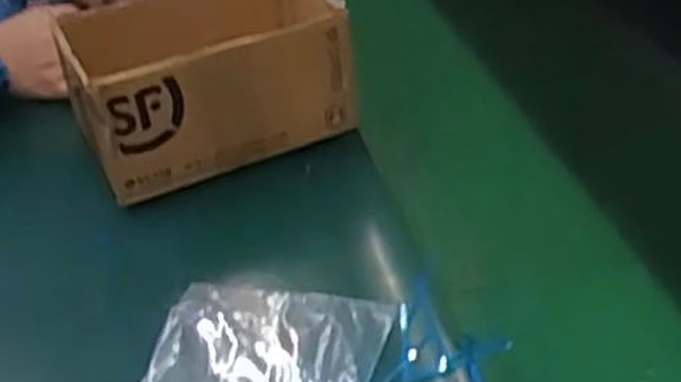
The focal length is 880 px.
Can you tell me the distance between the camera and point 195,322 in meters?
0.506

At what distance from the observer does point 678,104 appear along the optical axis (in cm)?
76.3

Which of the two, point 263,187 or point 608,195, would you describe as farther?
point 608,195

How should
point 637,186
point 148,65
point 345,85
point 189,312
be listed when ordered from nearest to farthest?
point 189,312 < point 148,65 < point 345,85 < point 637,186

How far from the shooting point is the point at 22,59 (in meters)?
0.760

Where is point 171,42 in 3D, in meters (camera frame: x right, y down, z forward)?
(-0.119, -0.105, 0.613)

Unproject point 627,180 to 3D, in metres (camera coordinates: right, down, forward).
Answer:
(0.252, -0.009, 0.792)

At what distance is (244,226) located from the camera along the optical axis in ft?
2.398

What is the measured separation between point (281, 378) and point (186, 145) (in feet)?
0.735

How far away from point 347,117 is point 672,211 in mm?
312

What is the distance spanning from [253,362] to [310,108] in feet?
0.784

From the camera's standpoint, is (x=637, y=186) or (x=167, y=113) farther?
(x=637, y=186)

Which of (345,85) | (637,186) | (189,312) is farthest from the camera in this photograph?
(637,186)

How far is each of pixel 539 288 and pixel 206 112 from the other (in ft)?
0.848

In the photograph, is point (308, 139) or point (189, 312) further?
point (308, 139)

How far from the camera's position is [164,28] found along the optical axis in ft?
2.128

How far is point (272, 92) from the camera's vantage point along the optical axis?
0.642 m

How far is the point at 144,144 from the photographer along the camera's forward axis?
2.014 feet

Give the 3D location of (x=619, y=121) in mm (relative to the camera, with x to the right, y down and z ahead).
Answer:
(246, -61, 793)

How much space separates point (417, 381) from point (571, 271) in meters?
0.161

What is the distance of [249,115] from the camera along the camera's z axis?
644 mm

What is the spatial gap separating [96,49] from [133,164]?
0.286 ft

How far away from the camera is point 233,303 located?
1.725ft
